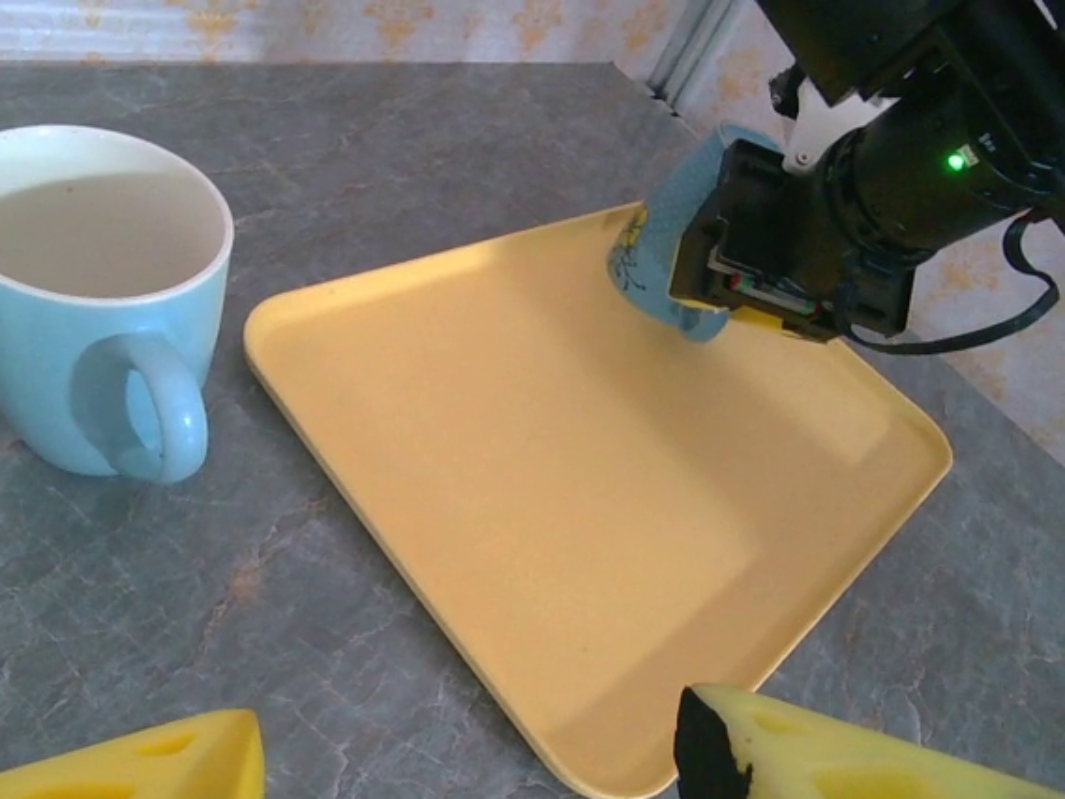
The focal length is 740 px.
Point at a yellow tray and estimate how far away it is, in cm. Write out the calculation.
Location: (615, 488)
Edges: (475, 244), (787, 655)
Size in the image = sqrt((787 - 475)^2 + (655 - 244)^2) = 516 px
Actual size ≈ 27.5 cm
Distance = focal length * actual size / size in the image = 740 * 27.5 / 516 = 39.4 cm
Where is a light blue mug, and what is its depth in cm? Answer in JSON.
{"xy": [83, 301], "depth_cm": 19.8}
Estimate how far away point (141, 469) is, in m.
0.253
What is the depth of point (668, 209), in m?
0.397
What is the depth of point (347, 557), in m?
0.296
